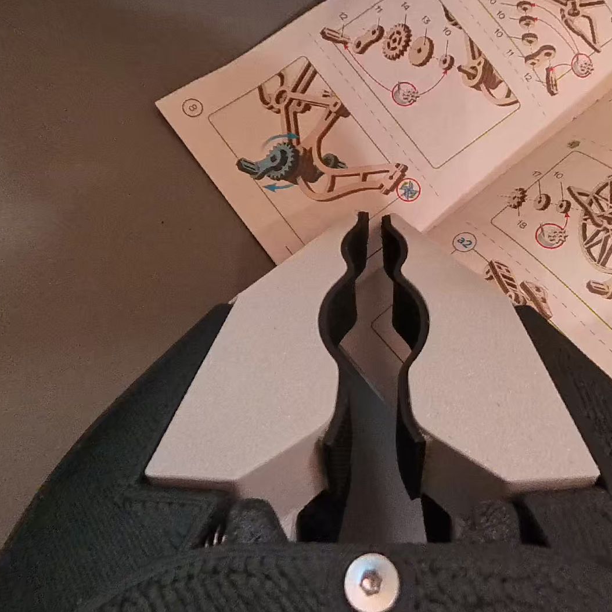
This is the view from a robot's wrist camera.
[request] depth check: the point at 338,122 vs the point at 465,359, which is farther
A: the point at 338,122
B: the point at 465,359
[reply] A
[request] What's the camera's distance to the point at 423,341?
A: 3.4 inches
B: 5.5 inches
C: 14.6 inches
D: 9.0 inches
[reply] A
[request] How far off is the point at 338,122 from the point at 465,359?
A: 4.2 inches
B: 6.7 inches
[reply] A
[request] Depth check: is the point at 497,400 in front of the point at 300,91 from the camera's point of view?
A: No
B: Yes
[reply] B
[request] Quick check: how far is the point at 511,372 from the point at 300,91?
A: 2.8 inches
B: 4.8 inches
C: 1.6 inches
D: 0.9 inches
[reply] B
[request] Can you tell how far the point at 0,207 is from the camera?
A: 3.0 inches
B: 1.4 inches
C: 0.7 inches
D: 6.2 inches
[reply] D
[request] Roughly how far is the point at 497,400 from the point at 423,341 in the actual scene?
A: 1.6 inches
B: 0.7 inches
C: 3.4 inches
D: 7.5 inches
[reply] B
[request] Please report the distance between the lens and the point at 511,372.
A: 1.4 inches
B: 3.0 inches
[reply] B
